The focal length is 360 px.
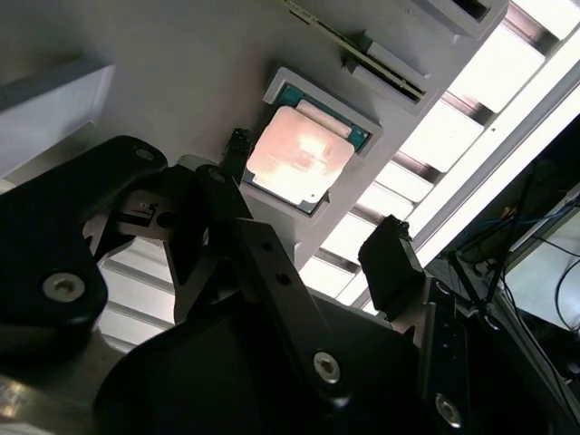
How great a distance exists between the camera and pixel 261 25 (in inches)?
6.21

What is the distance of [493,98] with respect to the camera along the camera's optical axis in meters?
0.180

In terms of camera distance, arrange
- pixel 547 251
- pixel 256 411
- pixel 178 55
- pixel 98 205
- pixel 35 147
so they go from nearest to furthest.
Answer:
pixel 256 411 < pixel 98 205 < pixel 35 147 < pixel 178 55 < pixel 547 251

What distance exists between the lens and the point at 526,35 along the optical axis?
166 millimetres

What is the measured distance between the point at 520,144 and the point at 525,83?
0.107 ft

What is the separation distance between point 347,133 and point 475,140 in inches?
3.00

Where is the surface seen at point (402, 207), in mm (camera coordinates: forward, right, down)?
(217, 69, -5)

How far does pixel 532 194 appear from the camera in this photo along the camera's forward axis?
113.5 centimetres

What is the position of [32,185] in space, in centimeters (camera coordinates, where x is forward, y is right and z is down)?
(7.5, -5.4, -0.6)

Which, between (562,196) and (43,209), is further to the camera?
(562,196)

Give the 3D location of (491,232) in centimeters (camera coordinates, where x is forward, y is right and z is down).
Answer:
(113.6, 64.6, 5.3)

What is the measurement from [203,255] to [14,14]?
0.499 ft

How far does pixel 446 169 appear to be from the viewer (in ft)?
0.664

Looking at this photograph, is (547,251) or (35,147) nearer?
(35,147)

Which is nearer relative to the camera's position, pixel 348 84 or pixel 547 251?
pixel 348 84

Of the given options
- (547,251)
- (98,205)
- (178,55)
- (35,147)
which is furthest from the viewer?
(547,251)

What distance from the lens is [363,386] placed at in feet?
0.222

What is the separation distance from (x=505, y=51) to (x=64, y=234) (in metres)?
0.194

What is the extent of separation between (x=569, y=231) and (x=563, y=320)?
0.432 m

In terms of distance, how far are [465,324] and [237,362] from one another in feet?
0.233

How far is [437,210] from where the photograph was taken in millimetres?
218

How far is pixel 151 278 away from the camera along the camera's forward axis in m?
0.253

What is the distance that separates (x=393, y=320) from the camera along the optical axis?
11.9 centimetres
